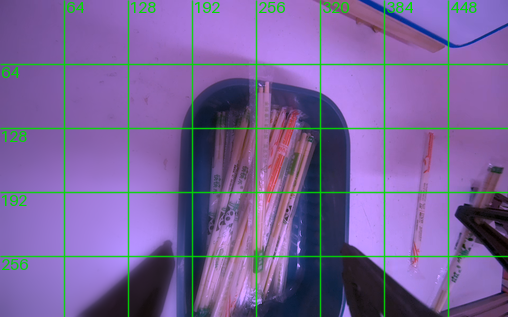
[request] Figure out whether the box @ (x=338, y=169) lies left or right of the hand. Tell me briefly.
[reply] Hmm, right.
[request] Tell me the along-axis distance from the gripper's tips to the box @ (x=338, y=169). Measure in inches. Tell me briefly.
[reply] 4.2 inches or so.
